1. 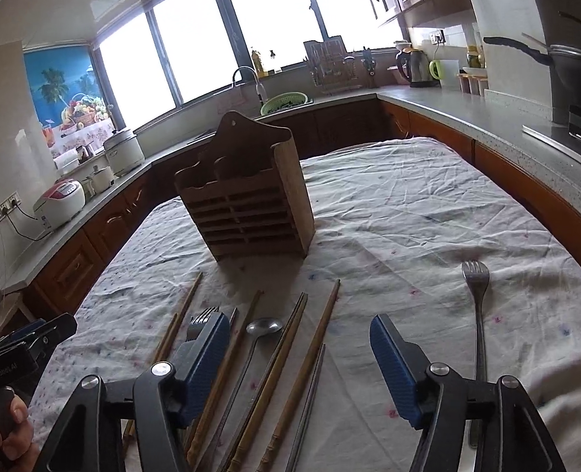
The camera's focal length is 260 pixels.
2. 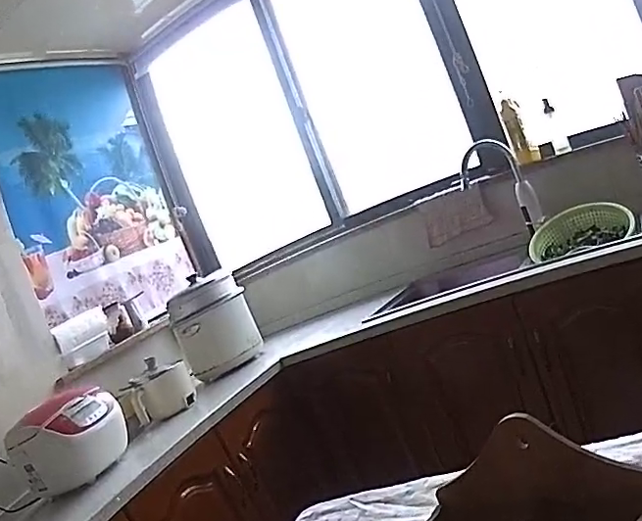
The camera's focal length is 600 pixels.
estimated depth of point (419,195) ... 225.1 centimetres
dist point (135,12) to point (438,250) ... 169.8 centimetres
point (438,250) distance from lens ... 207.5 centimetres
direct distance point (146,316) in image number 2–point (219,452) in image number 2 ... 99.7 centimetres
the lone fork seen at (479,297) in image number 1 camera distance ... 18.9 centimetres
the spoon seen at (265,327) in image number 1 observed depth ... 24.1 centimetres
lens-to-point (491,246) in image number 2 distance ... 197.3 centimetres
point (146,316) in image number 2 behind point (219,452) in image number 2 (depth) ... 85.8 centimetres
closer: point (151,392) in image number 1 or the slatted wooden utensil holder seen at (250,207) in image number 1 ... point (151,392) in image number 1
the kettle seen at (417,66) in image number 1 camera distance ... 113.2 centimetres
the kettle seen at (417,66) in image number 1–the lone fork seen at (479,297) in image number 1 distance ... 148.6 centimetres
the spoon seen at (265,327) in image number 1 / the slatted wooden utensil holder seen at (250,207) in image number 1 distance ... 13.9 centimetres
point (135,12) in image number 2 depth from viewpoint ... 242.1 centimetres
